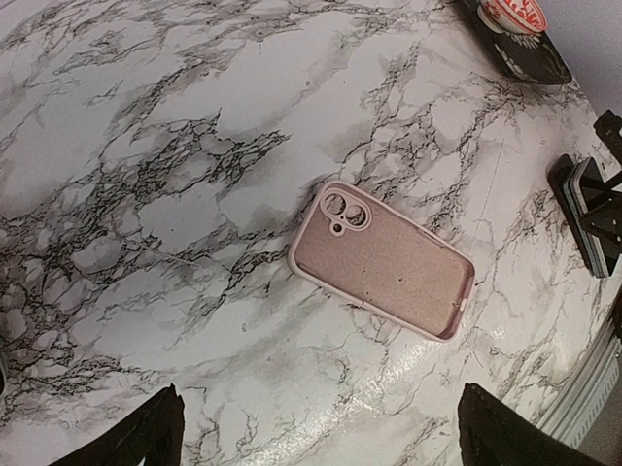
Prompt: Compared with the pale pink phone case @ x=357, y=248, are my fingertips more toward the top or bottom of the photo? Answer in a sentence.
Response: The fingertips are nearer the bottom of the photo than the pale pink phone case @ x=357, y=248.

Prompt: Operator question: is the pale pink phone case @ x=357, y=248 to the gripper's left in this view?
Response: no

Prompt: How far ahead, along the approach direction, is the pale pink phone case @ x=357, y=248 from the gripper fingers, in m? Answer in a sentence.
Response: Along the tool axis, the pale pink phone case @ x=357, y=248 sits beyond the tool tip by 0.154 metres.

